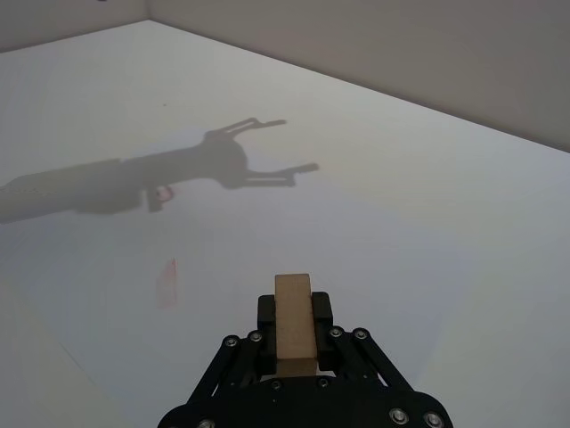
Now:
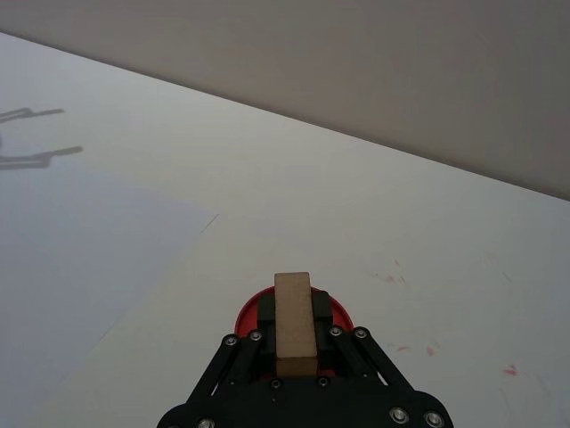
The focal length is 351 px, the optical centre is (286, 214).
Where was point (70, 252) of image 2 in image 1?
[342, 290]
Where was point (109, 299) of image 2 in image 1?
[398, 354]
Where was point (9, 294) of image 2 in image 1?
hidden
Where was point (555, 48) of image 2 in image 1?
out of view
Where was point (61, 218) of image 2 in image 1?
[320, 246]
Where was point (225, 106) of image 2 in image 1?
[445, 125]
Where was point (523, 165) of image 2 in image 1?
out of view
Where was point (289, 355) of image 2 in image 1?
moved
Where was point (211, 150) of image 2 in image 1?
[449, 179]
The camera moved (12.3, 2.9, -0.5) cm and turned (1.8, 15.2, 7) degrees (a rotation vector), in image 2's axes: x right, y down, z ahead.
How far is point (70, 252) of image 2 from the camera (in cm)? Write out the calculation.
Match in image 1: (342, 290)
Lens distortion: small
Without the rotation = (342, 290) rotated by (-1.8, -15.2, -7) degrees = (258, 299)
Shift in x = 258 − 70 = 188 px
Pixels from centre = 258 − 286 = -28 px
Depth = (focal length × move right − pixels from centre × move ahead) ÷ shift = (351 × 12.3 − (-28) × (-0.5)) ÷ 188 = (4317.3 − 14) ÷ 188 = 4303.3 ÷ 188 = 22.9 cm
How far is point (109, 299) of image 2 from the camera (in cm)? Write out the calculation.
Match in image 1: (398, 354)
Lens distortion: small
Without the rotation = (398, 354) rotated by (-1.8, -15.2, -7) degrees = (318, 351)
Shift in x = 318 − 109 = 209 px
Pixels from centre = 318 − 286 = 32 px
Depth = (focal length × move right − pixels from centre × move ahead) ÷ shift = (351 × 12.3 − 32 × (-0.5)) ÷ 209 = (4317.3 − (-16)) ÷ 209 = 4333.3 ÷ 209 = 20.7 cm
